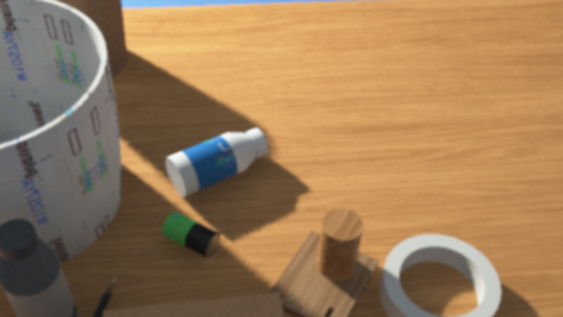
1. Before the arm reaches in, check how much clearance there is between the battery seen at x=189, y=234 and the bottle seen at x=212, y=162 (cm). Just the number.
2.5
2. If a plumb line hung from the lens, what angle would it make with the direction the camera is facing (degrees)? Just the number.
45
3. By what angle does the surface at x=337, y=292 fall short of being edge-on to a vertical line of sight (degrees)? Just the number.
90
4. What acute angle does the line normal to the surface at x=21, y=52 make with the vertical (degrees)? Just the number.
87
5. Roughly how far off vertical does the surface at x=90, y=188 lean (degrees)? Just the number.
4
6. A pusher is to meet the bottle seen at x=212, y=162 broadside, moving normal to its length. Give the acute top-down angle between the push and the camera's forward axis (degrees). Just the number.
33
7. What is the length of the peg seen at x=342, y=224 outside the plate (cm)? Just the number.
6.0
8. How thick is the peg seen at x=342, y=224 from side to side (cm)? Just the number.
3.6
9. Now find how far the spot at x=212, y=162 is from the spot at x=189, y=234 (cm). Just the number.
8.3
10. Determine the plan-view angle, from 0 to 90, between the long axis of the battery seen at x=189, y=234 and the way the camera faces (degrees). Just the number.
62
